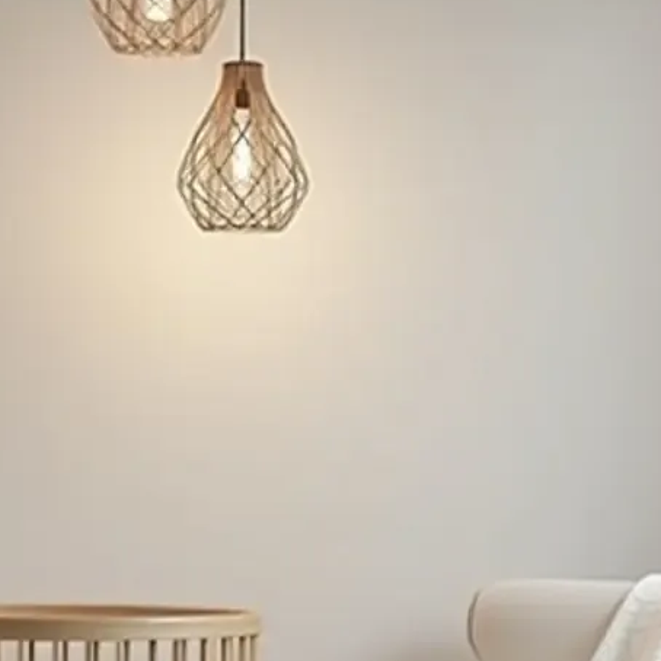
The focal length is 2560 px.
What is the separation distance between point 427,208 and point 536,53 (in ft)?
1.30

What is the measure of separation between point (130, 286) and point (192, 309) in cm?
14

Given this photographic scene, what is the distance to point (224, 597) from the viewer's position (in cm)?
522

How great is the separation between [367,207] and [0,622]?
1379 mm

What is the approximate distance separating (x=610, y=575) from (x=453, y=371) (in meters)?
0.53

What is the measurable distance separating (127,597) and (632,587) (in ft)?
3.39

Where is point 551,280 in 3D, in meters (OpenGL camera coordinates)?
(0.45, 0.10, -5.30)

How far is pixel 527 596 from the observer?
4.98 metres

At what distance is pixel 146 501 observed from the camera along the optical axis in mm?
5201

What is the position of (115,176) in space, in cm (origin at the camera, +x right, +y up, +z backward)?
(-44, 31, -524)

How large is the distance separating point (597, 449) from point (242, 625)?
1.03m

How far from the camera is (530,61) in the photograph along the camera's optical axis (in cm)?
532

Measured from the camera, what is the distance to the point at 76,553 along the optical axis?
518cm

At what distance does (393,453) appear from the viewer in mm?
5256

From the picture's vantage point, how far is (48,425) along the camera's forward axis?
5176 millimetres

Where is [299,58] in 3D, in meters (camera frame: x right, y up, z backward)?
(-0.06, 0.56, -5.30)

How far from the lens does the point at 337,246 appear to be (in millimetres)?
5280

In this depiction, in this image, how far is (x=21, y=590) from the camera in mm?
5151
